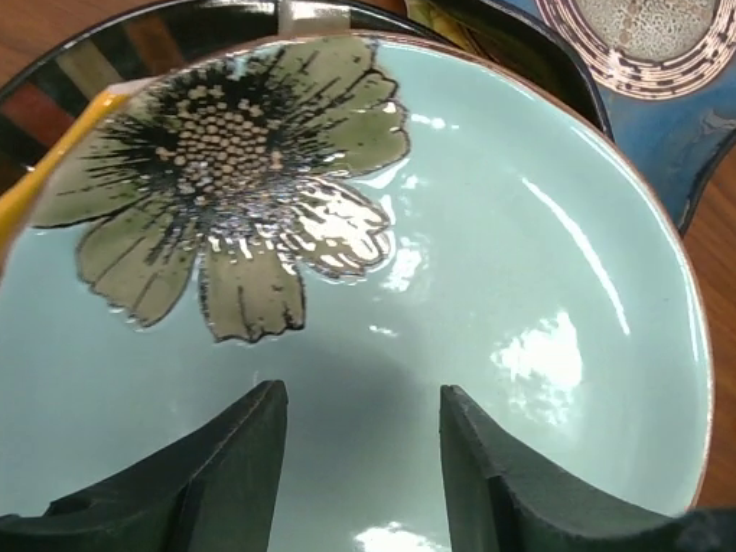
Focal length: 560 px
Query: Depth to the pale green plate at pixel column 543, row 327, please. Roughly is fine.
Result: Approximately 16 centimeters.
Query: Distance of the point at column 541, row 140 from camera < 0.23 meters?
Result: yes
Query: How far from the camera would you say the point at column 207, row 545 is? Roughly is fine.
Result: Looks like 8 centimeters.
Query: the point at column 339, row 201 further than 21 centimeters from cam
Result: no
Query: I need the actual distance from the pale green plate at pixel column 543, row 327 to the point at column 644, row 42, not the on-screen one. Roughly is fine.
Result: I get 14 centimeters.
